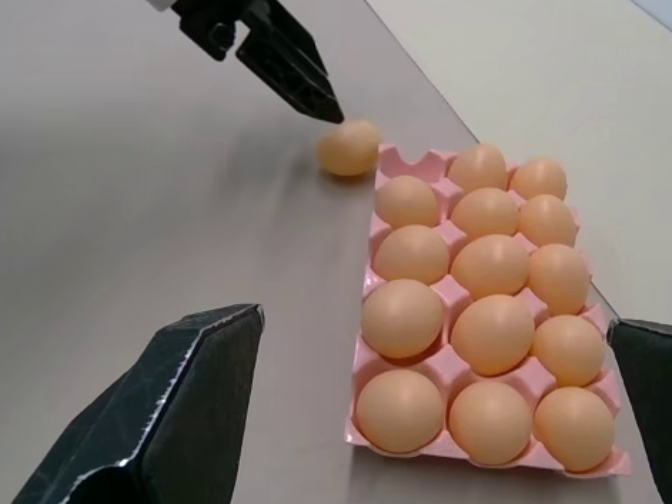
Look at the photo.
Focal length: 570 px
**what depth is the egg carton at
(Unit: centimetres)**
28.5

**To pick up the pale tan egg at pixel (398, 414), how wide is it across? (Unit: centimetres)**
4.0

**From where this photo was taken, how far away is the pale tan egg at pixel (398, 414)? (Unit: centimetres)**
25.9

